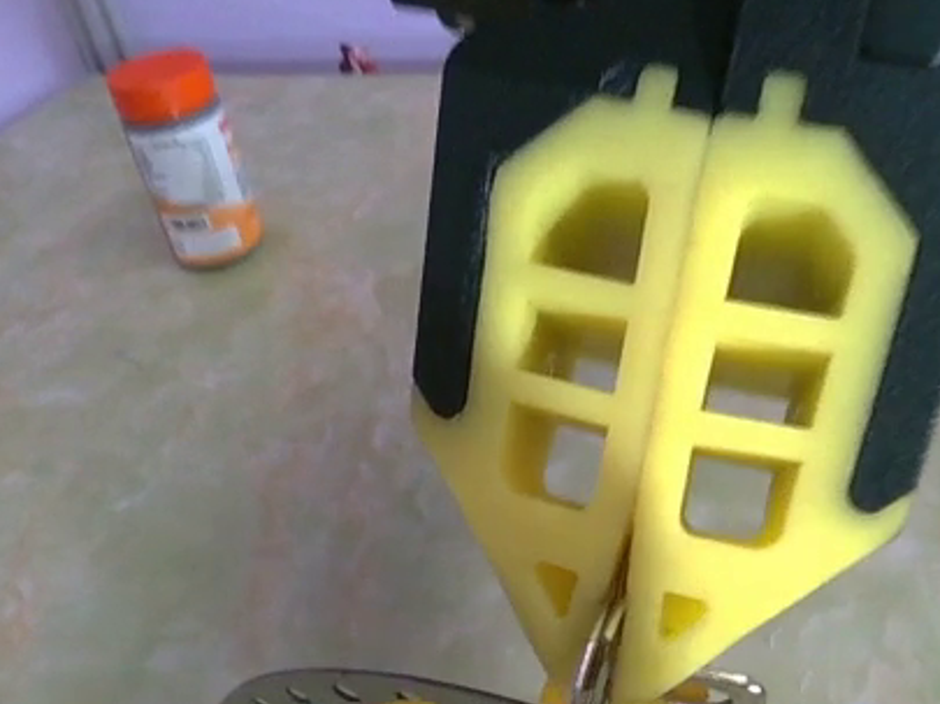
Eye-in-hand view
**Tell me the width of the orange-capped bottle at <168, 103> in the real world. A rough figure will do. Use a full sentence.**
For the orange-capped bottle at <168, 103>, the width is 5 centimetres.

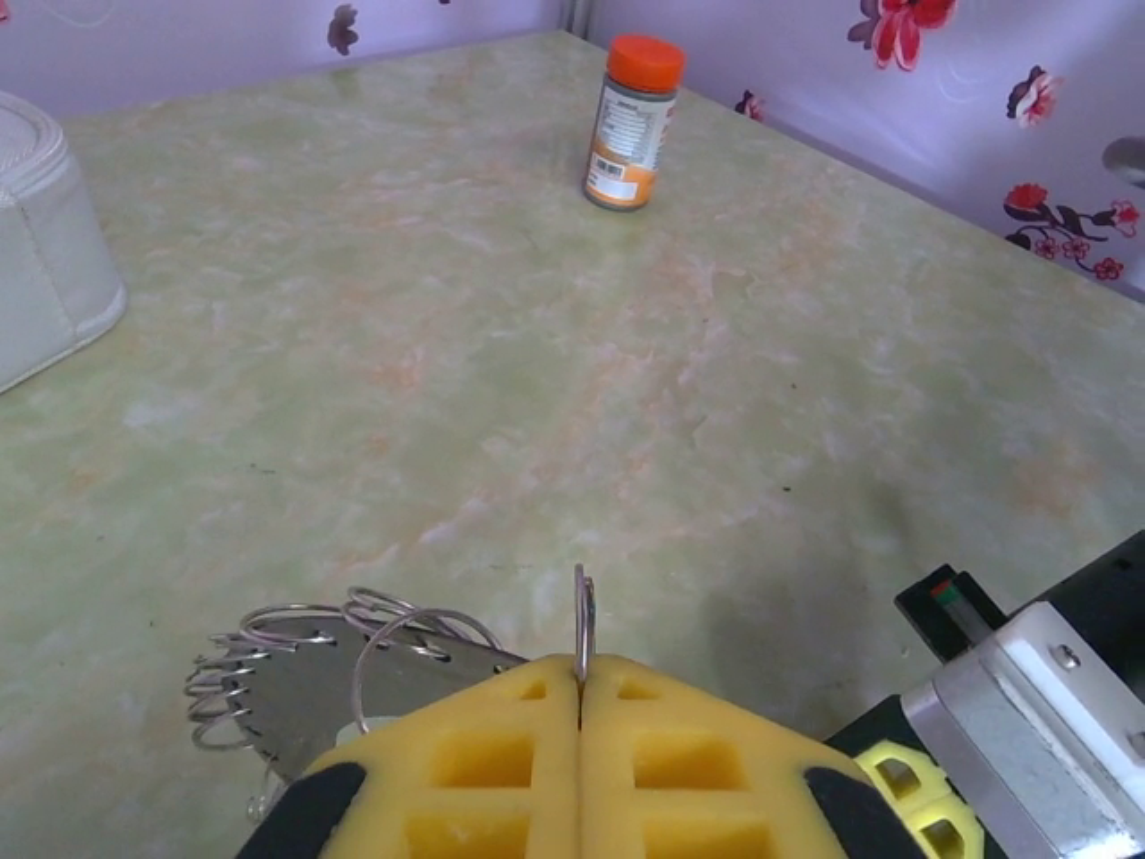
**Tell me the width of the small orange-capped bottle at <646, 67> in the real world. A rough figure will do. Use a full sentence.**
For the small orange-capped bottle at <646, 67>, the width is 5 centimetres.

